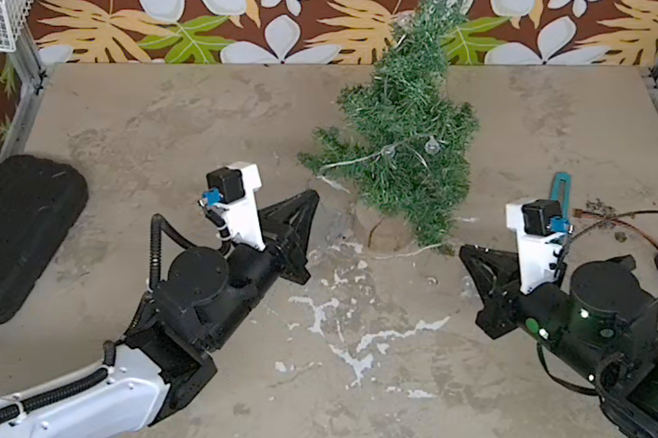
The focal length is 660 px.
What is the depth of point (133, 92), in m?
1.207
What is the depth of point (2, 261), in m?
0.908
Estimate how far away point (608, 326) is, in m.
0.565
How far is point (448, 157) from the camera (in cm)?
79.5
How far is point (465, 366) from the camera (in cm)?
89.0
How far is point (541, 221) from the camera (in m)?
0.644
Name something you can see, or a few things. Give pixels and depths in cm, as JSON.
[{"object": "small green christmas tree", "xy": [405, 142], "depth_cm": 78.6}]
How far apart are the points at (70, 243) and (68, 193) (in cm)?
8.1
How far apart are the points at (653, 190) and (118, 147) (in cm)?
89.1
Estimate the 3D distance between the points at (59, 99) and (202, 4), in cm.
32.0
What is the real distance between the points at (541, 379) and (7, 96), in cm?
100.0
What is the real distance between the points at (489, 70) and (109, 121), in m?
0.703
